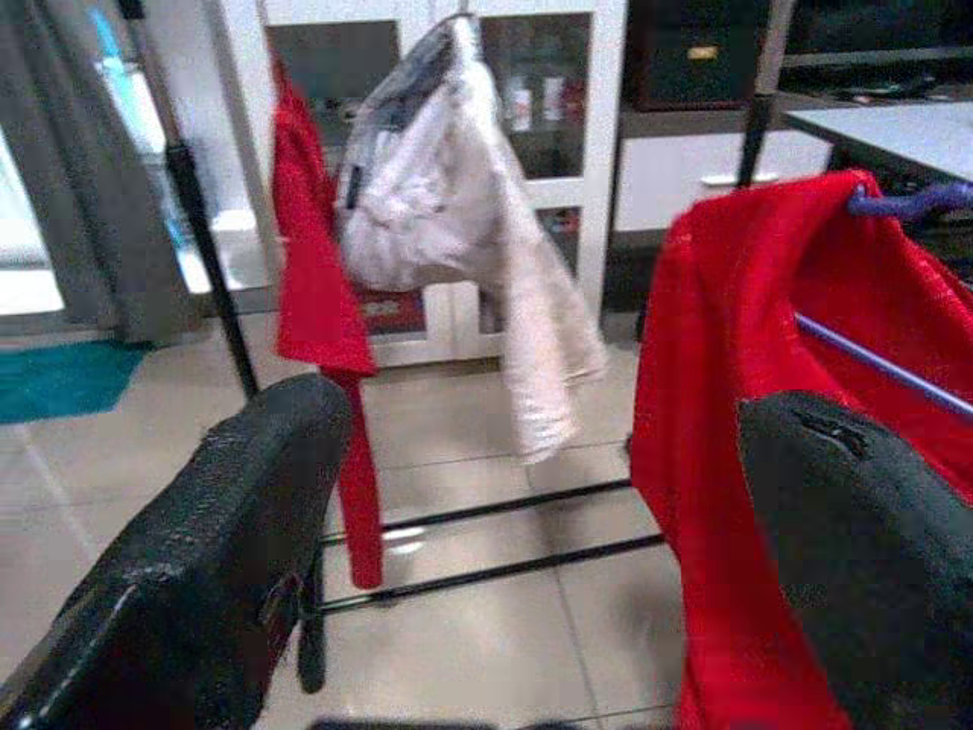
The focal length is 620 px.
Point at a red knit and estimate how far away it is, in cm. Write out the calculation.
Pixel: (323, 330)
Endpoints: (278, 336), (361, 317)
Size in the image = sqrt((361 - 278)^2 + (336 - 317)^2) = 85 px
True size ≈ 8.0 cm
Distance = focal length * true size / size in the image = 620 * 8.0 / 85 = 58.4 cm
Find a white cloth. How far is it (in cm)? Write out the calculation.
Pixel: (441, 213)
Endpoints: (375, 288), (539, 222)
Size in the image = sqrt((539 - 375)^2 + (288 - 222)^2) = 177 px
True size ≈ 20.0 cm
Distance = focal length * true size / size in the image = 620 * 20.0 / 177 = 70.1 cm
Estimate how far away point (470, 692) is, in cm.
86.6
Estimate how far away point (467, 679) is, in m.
0.881
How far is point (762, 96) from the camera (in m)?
0.760
